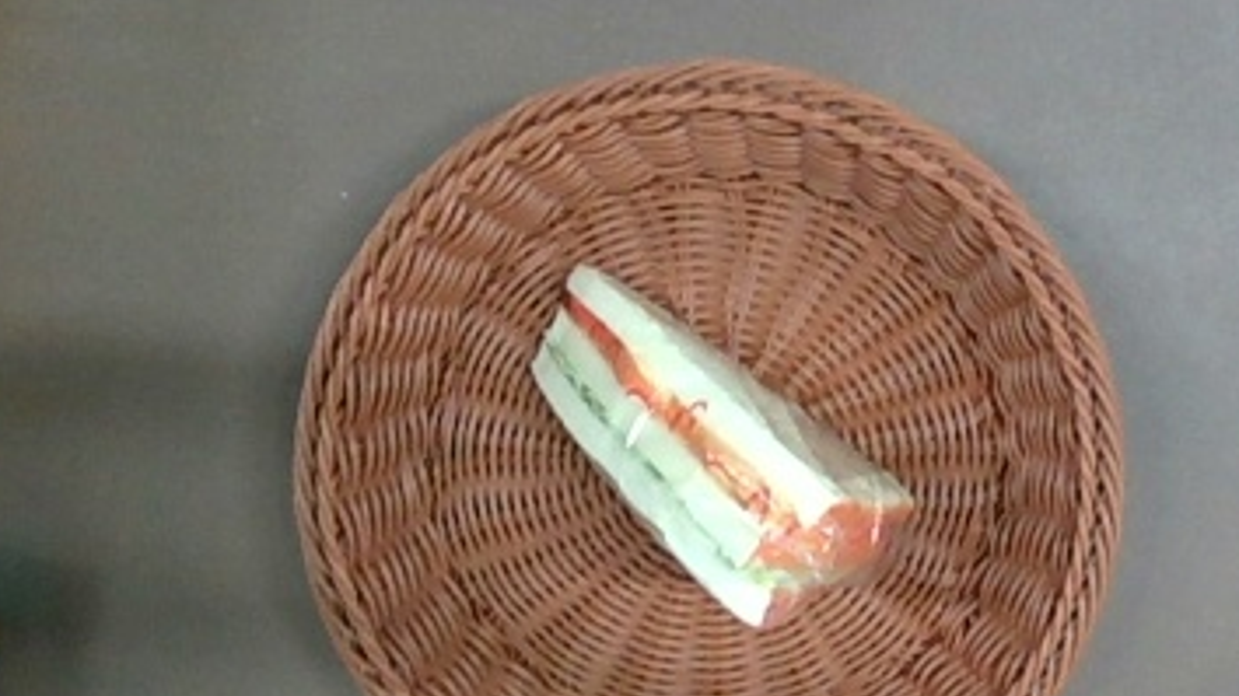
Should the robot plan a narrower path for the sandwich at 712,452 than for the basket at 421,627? yes
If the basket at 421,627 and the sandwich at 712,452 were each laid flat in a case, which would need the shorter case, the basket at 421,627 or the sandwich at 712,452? the sandwich
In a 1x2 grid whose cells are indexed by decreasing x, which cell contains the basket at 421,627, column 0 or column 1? column 1
